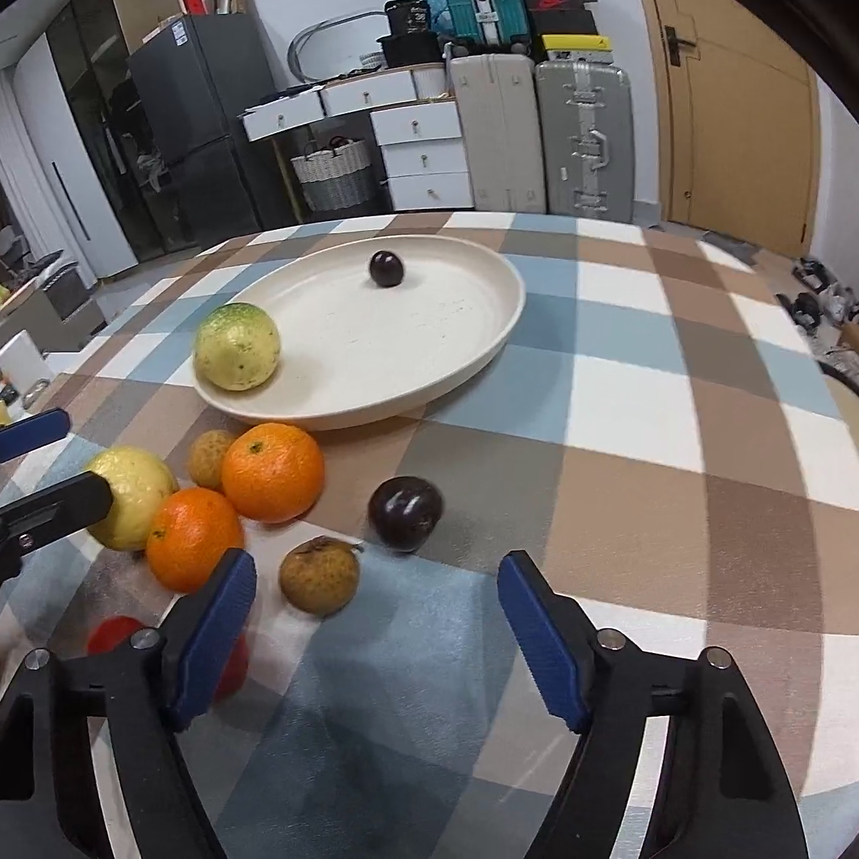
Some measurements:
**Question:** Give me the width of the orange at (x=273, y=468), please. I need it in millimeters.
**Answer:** 42 mm

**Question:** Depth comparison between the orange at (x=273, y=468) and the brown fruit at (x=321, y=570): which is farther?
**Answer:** the orange

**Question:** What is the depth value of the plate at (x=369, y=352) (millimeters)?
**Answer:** 236 mm

